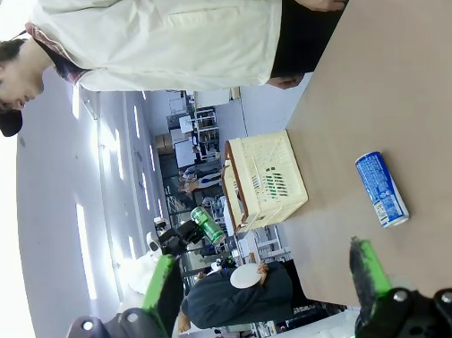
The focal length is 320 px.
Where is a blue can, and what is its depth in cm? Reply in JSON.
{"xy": [389, 207], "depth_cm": 52.0}
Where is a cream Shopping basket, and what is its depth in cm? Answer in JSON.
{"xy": [264, 190], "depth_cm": 97.4}
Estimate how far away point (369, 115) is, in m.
0.593
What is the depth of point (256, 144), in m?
1.022
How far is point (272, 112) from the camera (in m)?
3.431
